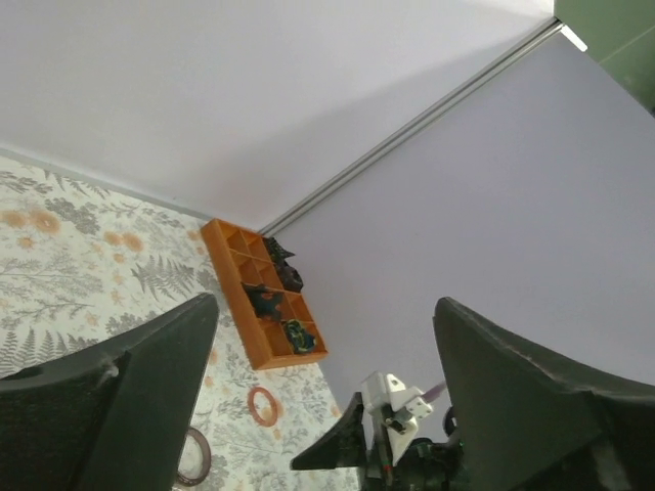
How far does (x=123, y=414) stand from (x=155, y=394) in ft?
0.049

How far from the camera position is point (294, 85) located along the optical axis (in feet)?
2.494

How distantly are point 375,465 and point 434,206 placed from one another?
0.763m

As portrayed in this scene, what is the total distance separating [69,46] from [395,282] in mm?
813

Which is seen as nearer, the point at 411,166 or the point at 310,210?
the point at 411,166

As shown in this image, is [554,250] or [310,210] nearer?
[554,250]

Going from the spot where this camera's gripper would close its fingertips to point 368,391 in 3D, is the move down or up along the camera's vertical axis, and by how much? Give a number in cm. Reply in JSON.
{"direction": "down", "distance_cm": 11.9}

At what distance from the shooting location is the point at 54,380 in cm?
6.7

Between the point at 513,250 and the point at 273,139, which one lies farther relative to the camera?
the point at 513,250

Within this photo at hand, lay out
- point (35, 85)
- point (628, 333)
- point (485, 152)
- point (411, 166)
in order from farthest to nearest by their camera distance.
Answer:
point (411, 166) → point (485, 152) → point (628, 333) → point (35, 85)

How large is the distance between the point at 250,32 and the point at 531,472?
2.242 feet

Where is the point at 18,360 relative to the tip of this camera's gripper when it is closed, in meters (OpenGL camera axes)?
(-0.344, -0.104, -0.290)

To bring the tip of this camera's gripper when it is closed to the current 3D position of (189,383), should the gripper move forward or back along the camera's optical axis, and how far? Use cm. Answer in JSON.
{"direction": "back", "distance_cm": 2.6}

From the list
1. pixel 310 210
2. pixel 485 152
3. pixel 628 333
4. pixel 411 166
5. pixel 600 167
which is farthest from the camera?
pixel 310 210

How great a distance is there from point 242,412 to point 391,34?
0.753 metres

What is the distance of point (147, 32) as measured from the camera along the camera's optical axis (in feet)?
1.786

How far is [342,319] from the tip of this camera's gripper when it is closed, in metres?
0.944

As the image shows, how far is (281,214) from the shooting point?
3.877 ft

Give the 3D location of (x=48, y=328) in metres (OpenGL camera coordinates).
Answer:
(-0.347, -0.096, -0.486)

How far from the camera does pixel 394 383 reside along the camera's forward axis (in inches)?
15.32

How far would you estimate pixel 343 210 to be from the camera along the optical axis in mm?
1134

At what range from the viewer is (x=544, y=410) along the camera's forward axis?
7.3 cm

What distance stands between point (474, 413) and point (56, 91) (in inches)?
26.55

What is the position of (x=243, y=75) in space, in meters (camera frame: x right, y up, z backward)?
(-0.150, 0.303, -0.683)

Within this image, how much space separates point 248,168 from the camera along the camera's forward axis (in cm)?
91.9

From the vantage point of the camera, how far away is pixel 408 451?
408mm

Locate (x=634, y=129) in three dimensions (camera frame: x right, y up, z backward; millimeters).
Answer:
(656, 262, -849)
